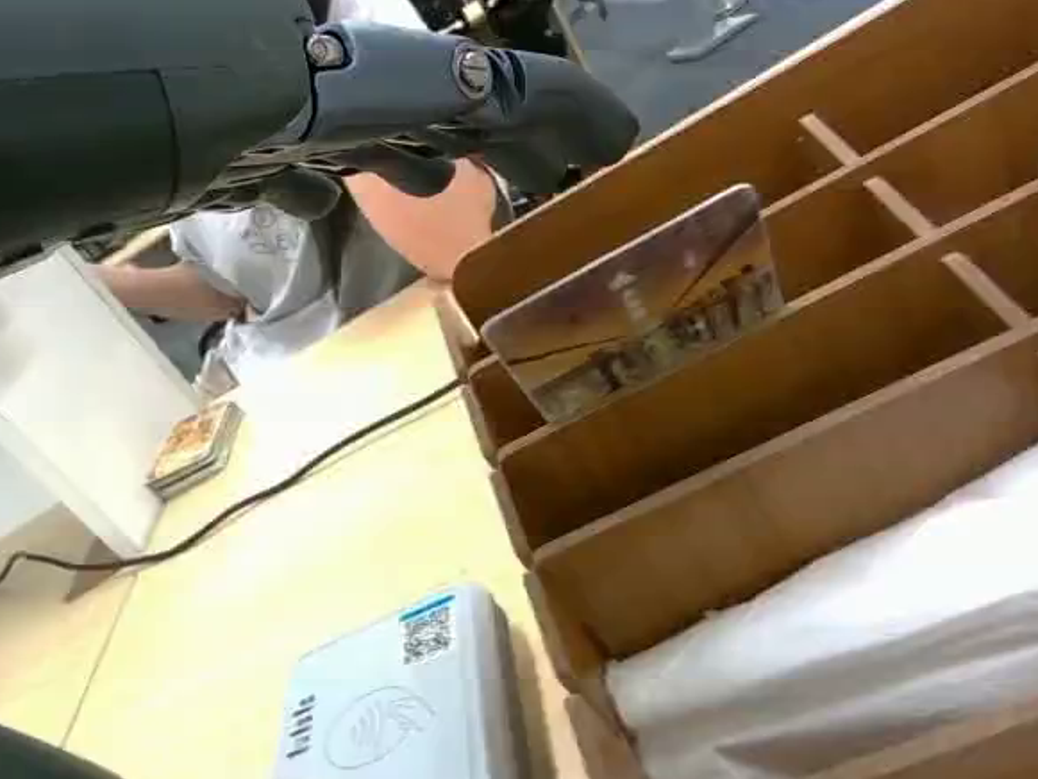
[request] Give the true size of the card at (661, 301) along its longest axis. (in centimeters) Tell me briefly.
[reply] In real life, the card at (661, 301) is about 5.5 cm long.
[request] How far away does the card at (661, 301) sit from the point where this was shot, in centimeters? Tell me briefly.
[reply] The camera is separated from the card at (661, 301) by 15.3 cm.
